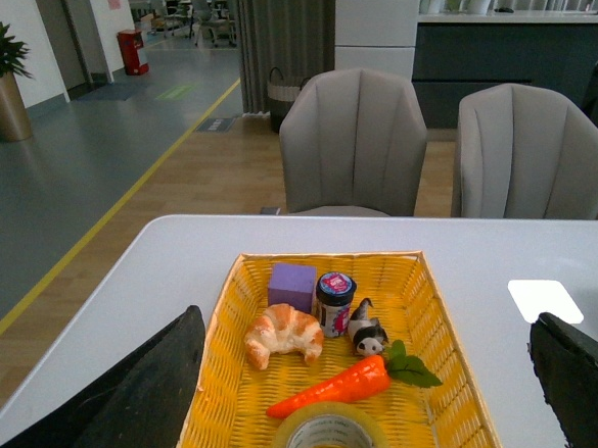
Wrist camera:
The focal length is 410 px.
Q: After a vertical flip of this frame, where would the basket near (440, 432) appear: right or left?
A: right
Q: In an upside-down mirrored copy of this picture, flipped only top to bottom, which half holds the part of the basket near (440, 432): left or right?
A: right
